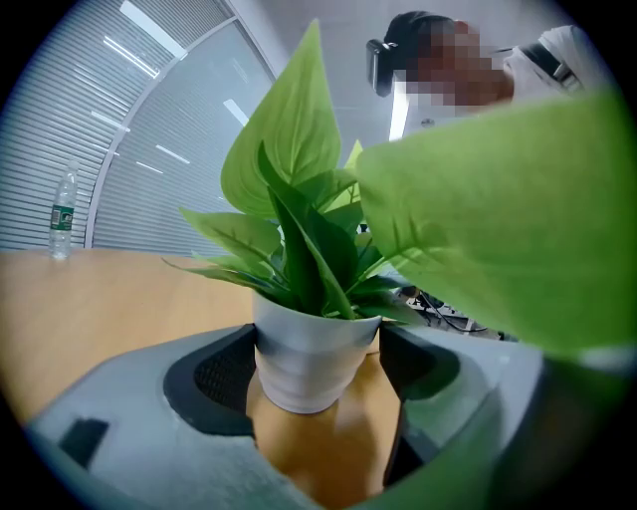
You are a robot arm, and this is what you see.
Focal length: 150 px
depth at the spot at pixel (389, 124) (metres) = 1.837
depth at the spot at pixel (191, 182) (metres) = 0.654
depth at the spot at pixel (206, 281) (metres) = 0.342
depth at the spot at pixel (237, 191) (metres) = 0.101
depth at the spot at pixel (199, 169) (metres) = 0.676
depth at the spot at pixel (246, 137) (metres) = 0.084
